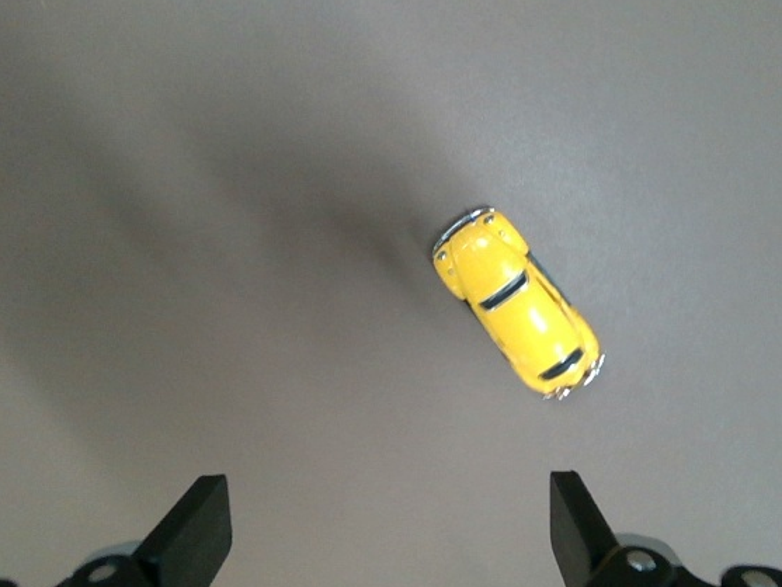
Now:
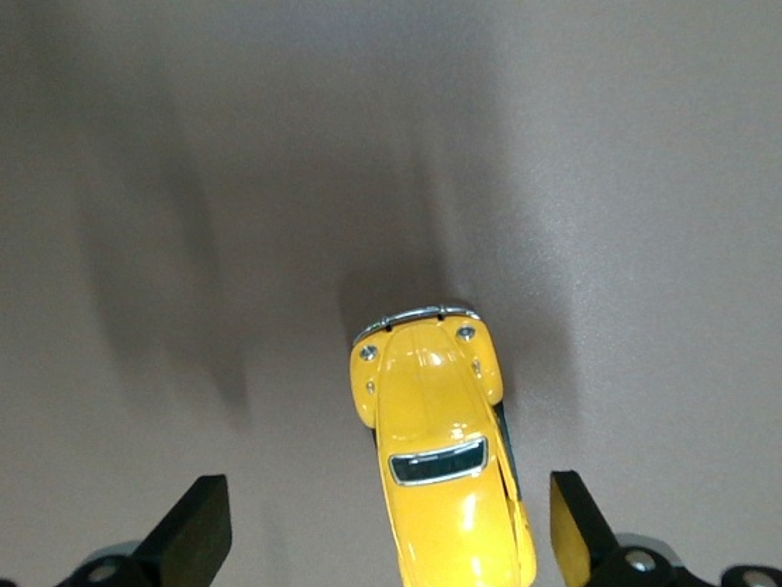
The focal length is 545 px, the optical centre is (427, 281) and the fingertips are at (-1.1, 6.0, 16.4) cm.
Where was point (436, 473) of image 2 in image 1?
[504, 297]
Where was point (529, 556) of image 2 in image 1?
[584, 328]
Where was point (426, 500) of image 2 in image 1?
[505, 314]
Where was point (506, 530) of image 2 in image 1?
[560, 315]
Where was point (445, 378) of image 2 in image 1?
[490, 250]
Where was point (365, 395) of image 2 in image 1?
[450, 278]
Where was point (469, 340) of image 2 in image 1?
[492, 222]
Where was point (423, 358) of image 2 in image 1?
[473, 245]
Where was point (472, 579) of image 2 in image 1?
[553, 348]
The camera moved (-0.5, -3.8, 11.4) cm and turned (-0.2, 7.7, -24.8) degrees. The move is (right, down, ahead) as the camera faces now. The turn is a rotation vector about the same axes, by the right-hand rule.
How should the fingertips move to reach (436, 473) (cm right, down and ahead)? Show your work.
Match in image 1: (504, 297)
Lens distortion: small
Without the rotation = (504, 297) rotated by (0.2, -7.7, 24.8) degrees = (419, 310)
Disparity in y = 310 - 473 = -163 px
Pixels from centre = 310 - 281 = 29 px
Depth = (focal length * move down - pixels from centre * move ahead) / disparity = (545 * (-3.8) - 29 * 11.4) / (-163) = (-2071 - 330.6) / (-163) = -2401.6 / (-163) = 14.7 cm
Right of the camera = (x - centre x) * depth / focal length = (436 - 427) * 14.7 / 545 = 0.2 cm
Down from the camera = (y - centre y) * depth / focal length = (473 - 281) * 14.7 / 545 = 5.2 cm
From the fingertips = (right, down, depth) - fingertips = (0.2, 5.2, 14.7) - (-1.1, 6.0, 16.4) = (1.3, -0.8, -1.7) cm
Between the fingers? yes
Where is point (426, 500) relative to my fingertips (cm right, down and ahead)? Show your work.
Match in image 1: (505, 314)
Lens distortion: small
Without the rotation = (505, 314) rotated by (0.2, -7.7, 24.8) degrees = (413, 326)
Disparity in y = 326 - 500 = -174 px
Pixels from centre = 326 - 281 = 45 px
Depth = (focal length * move down - pixels from centre * move ahead) / disparity = (545 * (-3.8) - 45 * 11.4) / (-174) = (-2071 - 513) / (-174) = -2584 / (-174) = 14.9 cm
Right of the camera = (x - centre x) * depth / focal length = (426 - 427) * 14.9 / 545 = 0.0 cm
Down from the camera = (y - centre y) * depth / focal length = (500 - 281) * 14.9 / 545 = 6.0 cm
From the fingertips = (right, down, depth) - fingertips = (0.0, 6.0, 14.9) - (-1.1, 6.0, 16.4) = (1.1, 0.0, -1.5) cm
Between the fingers? yes
